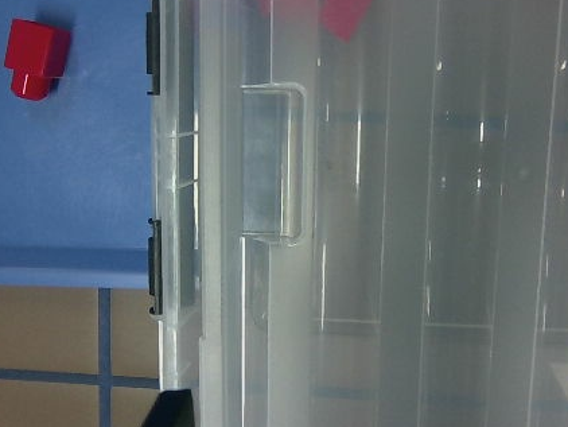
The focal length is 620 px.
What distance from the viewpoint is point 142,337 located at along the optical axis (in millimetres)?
542

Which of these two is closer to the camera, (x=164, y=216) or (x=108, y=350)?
(x=164, y=216)

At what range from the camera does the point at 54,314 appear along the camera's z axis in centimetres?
54.5

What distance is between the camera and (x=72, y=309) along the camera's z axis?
21.35 inches

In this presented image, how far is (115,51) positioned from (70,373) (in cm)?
27.5

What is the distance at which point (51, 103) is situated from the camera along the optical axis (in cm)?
50.5

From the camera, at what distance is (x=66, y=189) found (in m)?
0.52

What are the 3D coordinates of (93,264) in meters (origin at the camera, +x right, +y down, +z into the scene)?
(-0.152, 0.040, 0.517)

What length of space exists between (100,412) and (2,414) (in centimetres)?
8.7

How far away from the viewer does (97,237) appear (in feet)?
1.73

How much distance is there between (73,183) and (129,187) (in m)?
0.05

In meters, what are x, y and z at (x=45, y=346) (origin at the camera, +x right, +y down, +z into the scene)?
(-0.201, 0.112, 0.553)

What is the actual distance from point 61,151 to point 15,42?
0.09 metres

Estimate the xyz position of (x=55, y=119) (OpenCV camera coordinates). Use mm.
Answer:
(-181, -75, 508)

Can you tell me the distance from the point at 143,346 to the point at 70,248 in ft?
0.33

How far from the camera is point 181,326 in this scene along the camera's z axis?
1.108ft

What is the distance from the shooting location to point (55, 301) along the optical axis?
0.54m

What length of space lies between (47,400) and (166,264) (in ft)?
1.00

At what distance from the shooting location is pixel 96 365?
1.813ft
